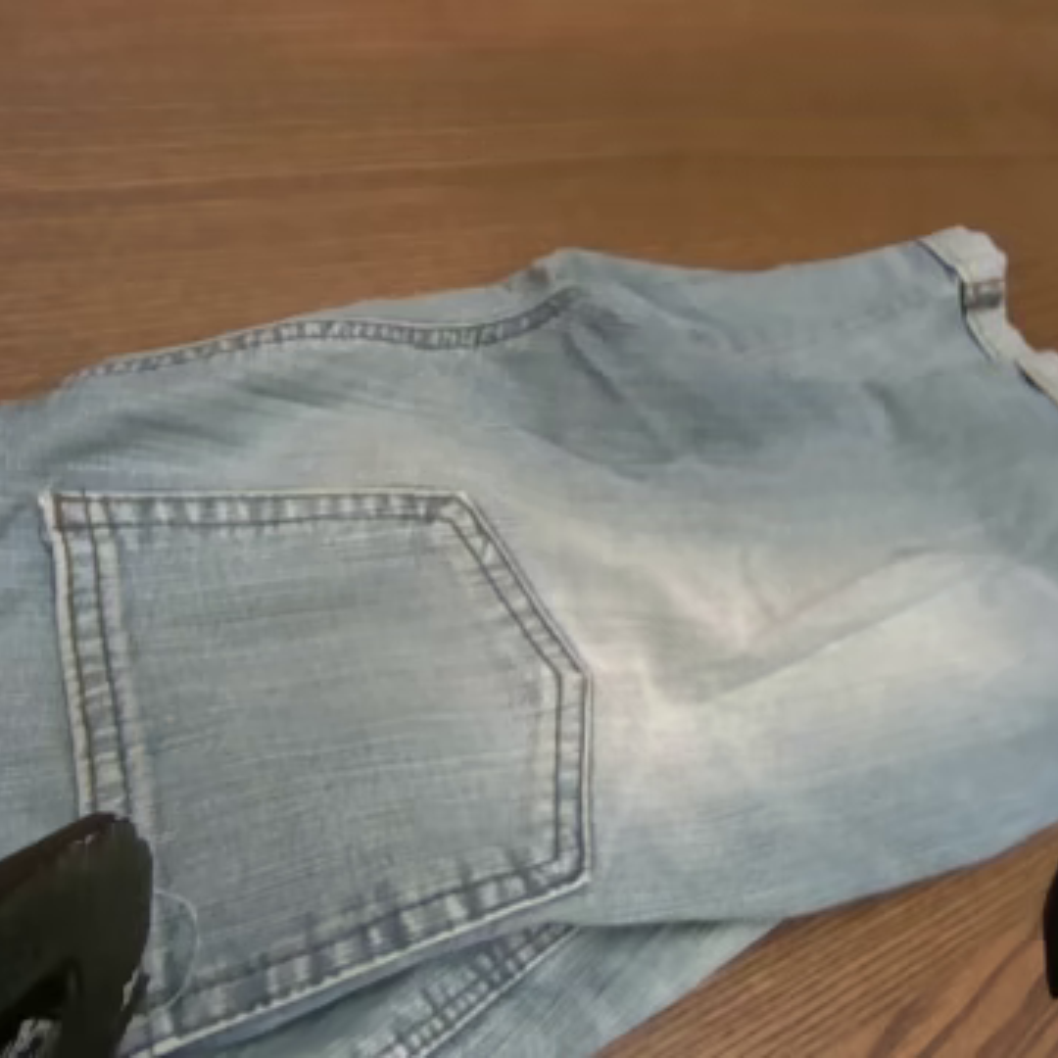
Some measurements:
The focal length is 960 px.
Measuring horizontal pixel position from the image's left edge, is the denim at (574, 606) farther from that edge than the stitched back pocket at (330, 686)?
Yes.
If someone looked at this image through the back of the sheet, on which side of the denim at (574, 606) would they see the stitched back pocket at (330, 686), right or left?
Right.
